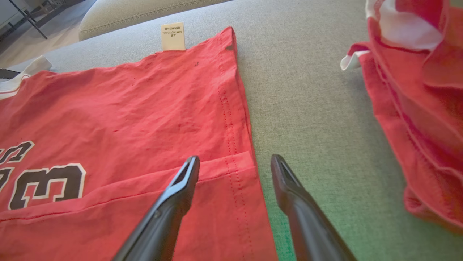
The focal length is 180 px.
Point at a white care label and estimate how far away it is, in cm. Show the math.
Location: (172, 33)
Edges: (171, 23), (173, 49)
Size in the image = sqrt((173 - 171)^2 + (49 - 23)^2) = 26 px
Actual size ≈ 3.1 cm
Depth = focal length * actual size / size in the image = 180 * 3.1 / 26 = 21.5 cm
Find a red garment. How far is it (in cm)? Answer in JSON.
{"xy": [116, 121], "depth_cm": 16.2}
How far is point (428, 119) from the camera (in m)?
0.089
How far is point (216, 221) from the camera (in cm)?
10.4
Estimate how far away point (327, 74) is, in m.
0.171
